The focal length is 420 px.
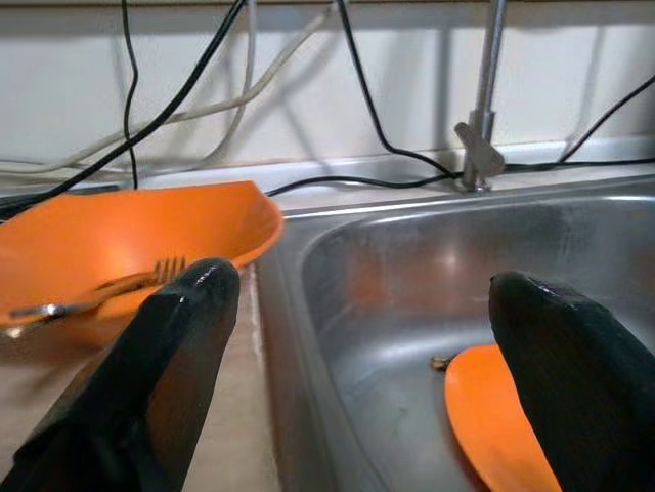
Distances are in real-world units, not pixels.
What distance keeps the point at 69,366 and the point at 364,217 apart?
0.929 ft

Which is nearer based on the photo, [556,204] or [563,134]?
[556,204]

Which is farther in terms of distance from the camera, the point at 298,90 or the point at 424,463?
the point at 298,90

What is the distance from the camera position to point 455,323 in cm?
49.8

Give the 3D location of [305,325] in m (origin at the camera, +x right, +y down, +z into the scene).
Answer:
(-0.016, 0.049, 0.262)

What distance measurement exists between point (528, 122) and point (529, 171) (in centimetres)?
6.4

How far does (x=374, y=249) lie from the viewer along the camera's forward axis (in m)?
0.431

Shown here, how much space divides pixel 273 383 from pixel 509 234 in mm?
358

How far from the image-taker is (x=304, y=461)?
0.552ft

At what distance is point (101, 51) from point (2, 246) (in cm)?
23.9

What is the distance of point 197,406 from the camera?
77 millimetres

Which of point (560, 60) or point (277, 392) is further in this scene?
point (560, 60)

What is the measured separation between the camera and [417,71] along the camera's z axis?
1.582 ft

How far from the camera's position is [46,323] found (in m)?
0.145

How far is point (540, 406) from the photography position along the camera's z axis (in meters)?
0.080

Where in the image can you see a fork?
(103, 292)

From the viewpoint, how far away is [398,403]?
1.408 feet

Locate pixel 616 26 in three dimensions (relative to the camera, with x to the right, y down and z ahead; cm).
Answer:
(35.3, -27.3, 51.2)
